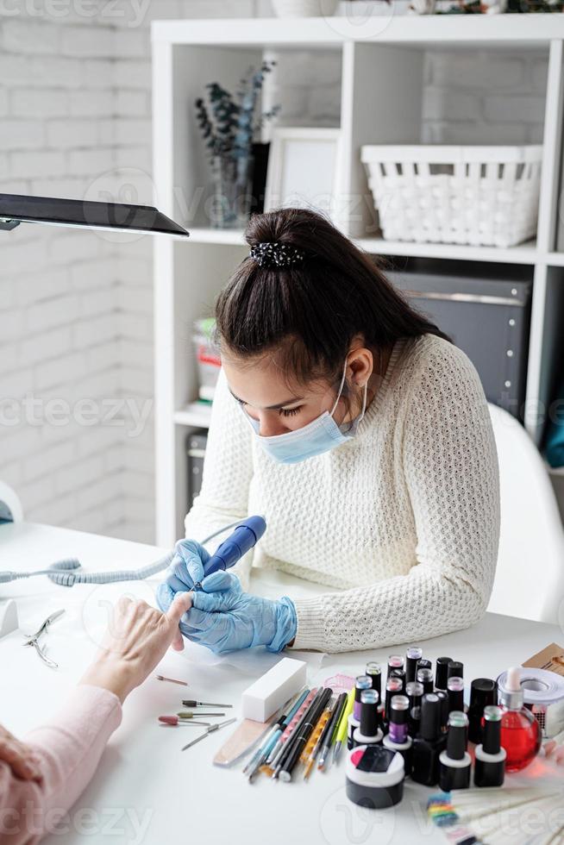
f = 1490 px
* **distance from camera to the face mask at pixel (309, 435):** 6.5 feet.
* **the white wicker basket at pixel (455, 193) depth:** 8.5 feet.
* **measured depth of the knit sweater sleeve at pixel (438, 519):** 6.5 feet.
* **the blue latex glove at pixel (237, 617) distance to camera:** 6.1 feet.
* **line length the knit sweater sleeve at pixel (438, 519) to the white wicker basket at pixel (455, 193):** 2.7 feet.
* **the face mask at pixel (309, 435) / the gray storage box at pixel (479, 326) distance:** 2.4 feet.
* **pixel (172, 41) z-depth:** 9.1 feet.
